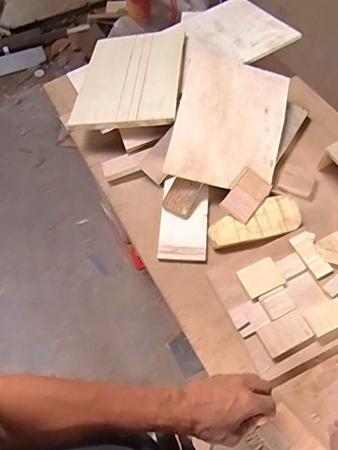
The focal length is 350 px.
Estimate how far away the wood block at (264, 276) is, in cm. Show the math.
Opposite edges: (243, 286), (278, 269)
Physical size ≈ 6.5 cm
Size in pixels = √((278 - 243)² + (286 - 269)²) = 39 px
Distance from the camera = focal length · physical size / size in pixels = 350 · 6.5 / 39 = 58.3 cm
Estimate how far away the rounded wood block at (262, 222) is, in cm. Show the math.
Opposite edges: (208, 238), (298, 208)
Physical size ≈ 17.7 cm
Size in pixels = √((298 - 208)² + (238 - 208)²) = 95 px
Distance from the camera = focal length · physical size / size in pixels = 350 · 17.7 / 95 = 65.2 cm
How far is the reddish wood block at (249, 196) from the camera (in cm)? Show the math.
Opposite edges: (261, 178), (232, 216)
Physical size ≈ 9.1 cm
Size in pixels = √((261 - 232)² + (216 - 178)²) = 48 px
Distance from the camera = focal length · physical size / size in pixels = 350 · 9.1 / 48 = 66.4 cm
